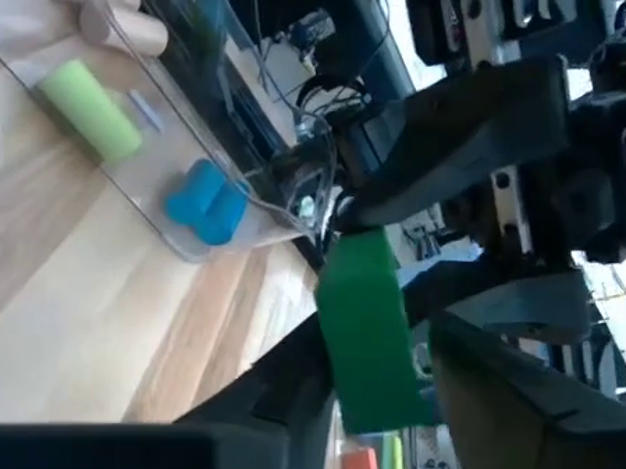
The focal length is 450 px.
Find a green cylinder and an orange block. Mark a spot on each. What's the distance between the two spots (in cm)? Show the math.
Green cylinder: at (74, 91), depth ≈ 26.9 cm
Orange block: at (358, 461), depth ≈ 45.0 cm
Gap in the image plane ≈ 35.3 cm
Depth gap = 45.0 - 26.9 = 18.1 cm
Straight-line distance = √(gap in the image plane² + depth gap²) = √(35.3² + 18.1²) = 39.7 cm
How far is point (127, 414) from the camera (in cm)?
26.0
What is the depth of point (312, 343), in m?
0.09
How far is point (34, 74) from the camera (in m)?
0.28
